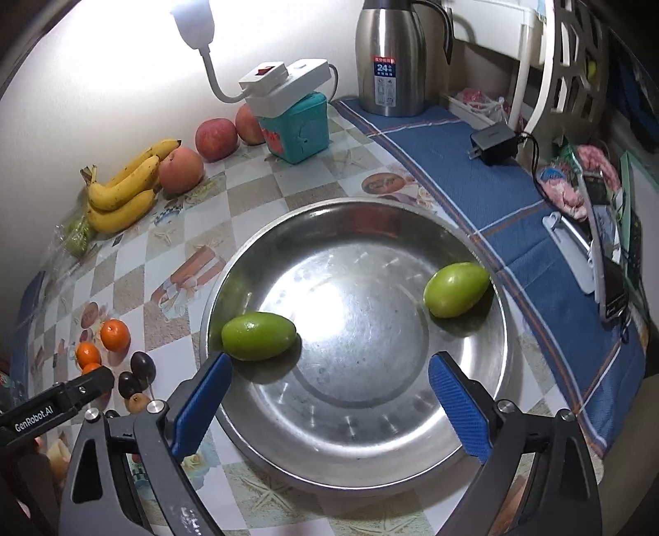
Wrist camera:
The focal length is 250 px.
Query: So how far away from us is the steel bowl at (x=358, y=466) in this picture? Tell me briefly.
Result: I'd estimate 13.6 cm.
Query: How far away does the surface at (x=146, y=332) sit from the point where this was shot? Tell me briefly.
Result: Its depth is about 21.7 cm.
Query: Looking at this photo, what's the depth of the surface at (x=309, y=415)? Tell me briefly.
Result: Close to 16.8 cm.
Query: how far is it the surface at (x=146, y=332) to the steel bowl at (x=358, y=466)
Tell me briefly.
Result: It's about 24.1 cm.
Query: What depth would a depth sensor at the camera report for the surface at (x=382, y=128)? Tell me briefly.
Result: The surface at (x=382, y=128) sits about 34.5 cm away.
